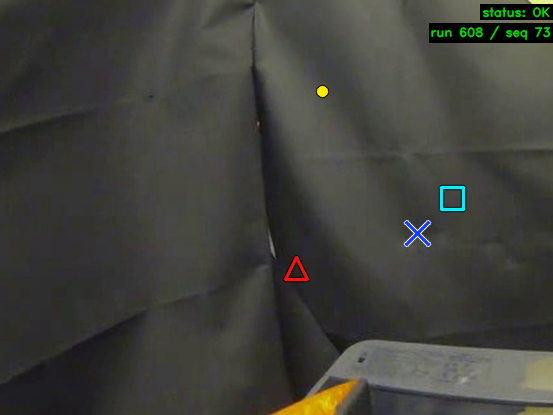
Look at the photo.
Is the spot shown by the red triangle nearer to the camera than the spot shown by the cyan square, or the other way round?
the spot shown by the cyan square
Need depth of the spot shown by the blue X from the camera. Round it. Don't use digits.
thirty inches
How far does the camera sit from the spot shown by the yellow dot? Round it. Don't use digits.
thirty inches
